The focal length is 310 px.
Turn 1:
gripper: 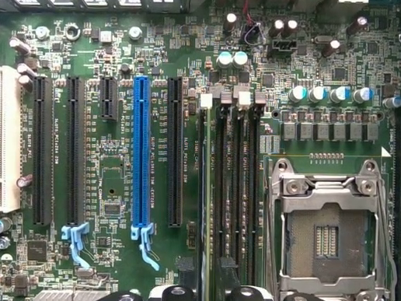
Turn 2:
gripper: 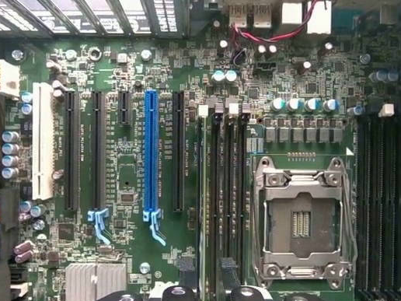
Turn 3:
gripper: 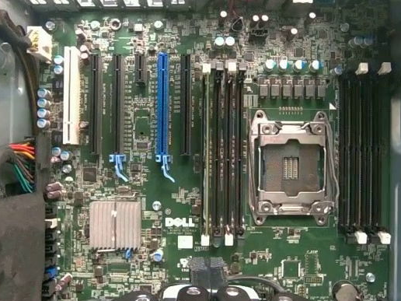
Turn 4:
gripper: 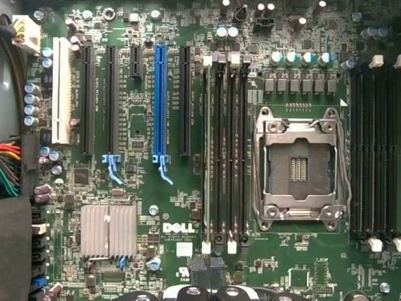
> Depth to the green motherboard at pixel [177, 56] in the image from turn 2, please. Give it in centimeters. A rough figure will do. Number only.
24
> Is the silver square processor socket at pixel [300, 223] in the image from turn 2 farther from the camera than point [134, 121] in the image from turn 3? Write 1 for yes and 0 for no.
0
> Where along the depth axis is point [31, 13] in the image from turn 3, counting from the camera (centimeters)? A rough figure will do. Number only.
27
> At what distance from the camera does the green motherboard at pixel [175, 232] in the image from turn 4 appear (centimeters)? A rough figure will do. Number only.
26
